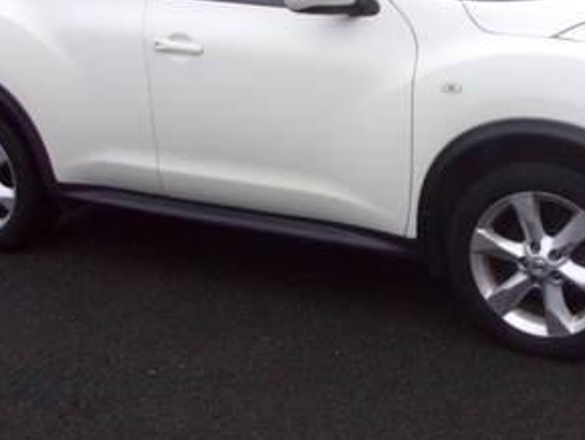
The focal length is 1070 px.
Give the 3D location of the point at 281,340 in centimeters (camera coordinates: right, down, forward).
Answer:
(-4, 47, 423)

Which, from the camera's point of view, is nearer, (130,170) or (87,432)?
(87,432)

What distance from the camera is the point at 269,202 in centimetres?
435

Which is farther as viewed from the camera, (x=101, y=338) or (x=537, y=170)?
(x=101, y=338)

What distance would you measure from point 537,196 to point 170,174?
1653 millimetres

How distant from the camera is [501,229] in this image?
3.86m

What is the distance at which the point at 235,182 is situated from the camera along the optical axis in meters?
4.41

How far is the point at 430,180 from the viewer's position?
3.86 meters

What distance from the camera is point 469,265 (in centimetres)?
388

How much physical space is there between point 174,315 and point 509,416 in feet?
5.21

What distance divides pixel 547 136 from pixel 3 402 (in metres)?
2.11

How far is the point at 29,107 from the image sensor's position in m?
4.95

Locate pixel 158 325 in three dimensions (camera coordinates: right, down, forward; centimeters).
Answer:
(-54, 43, 444)

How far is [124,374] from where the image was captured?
404cm

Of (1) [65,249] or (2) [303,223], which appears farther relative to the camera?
(1) [65,249]

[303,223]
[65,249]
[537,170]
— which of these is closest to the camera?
[537,170]

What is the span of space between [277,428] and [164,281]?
1500mm

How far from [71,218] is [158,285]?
1258mm

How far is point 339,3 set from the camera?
388cm

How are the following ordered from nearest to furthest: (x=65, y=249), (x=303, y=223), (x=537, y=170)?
(x=537, y=170), (x=303, y=223), (x=65, y=249)

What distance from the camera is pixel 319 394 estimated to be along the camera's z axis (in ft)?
12.4

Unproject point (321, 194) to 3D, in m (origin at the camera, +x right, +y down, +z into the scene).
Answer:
(0.11, -0.10, 4.17)

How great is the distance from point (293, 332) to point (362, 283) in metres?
0.58
